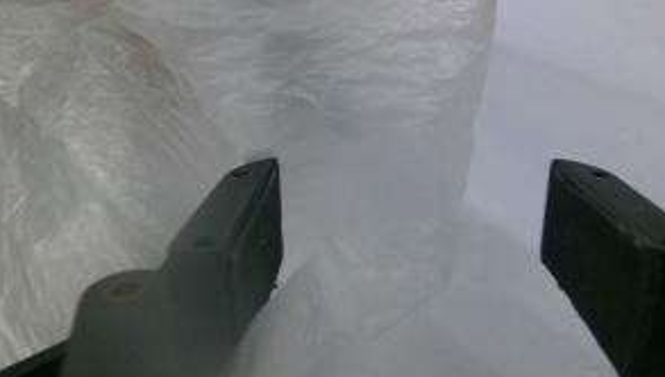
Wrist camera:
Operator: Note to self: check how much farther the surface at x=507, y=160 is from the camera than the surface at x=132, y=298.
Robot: Approx. 13.8 centimeters
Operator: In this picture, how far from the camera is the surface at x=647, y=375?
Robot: Approx. 7.2 centimeters
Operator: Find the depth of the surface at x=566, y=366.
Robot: Approx. 15.2 centimeters
